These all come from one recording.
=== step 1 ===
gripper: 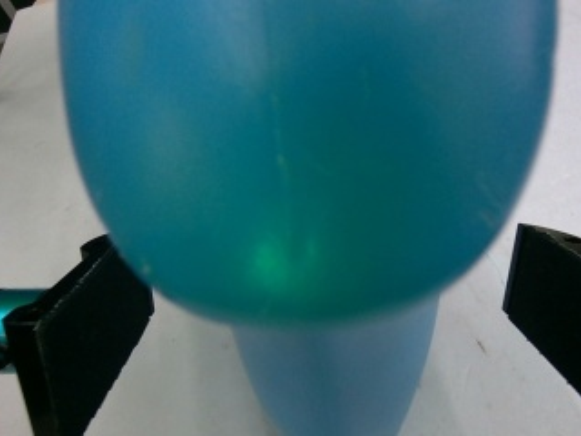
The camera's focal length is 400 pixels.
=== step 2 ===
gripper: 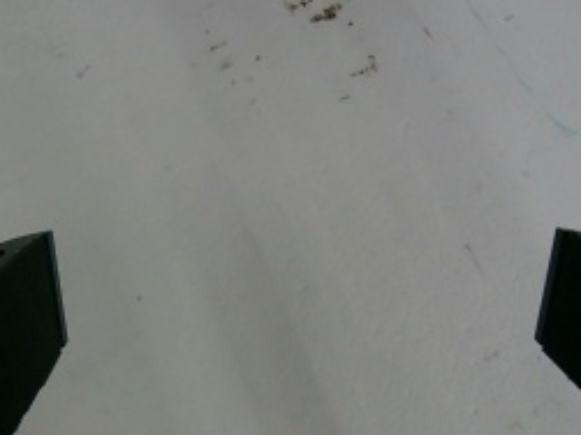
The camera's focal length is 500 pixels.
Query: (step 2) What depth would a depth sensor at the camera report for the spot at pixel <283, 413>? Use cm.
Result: I'd say 20.2 cm.
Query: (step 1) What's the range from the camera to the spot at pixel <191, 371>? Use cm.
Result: 16.9 cm or so.
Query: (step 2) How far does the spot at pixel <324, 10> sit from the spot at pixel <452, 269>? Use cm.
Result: The distance is about 13.1 cm.
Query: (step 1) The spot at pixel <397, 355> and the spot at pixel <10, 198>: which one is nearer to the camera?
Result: That would be the spot at pixel <397, 355>.
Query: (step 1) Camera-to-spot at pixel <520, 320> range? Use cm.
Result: About 9.3 cm.
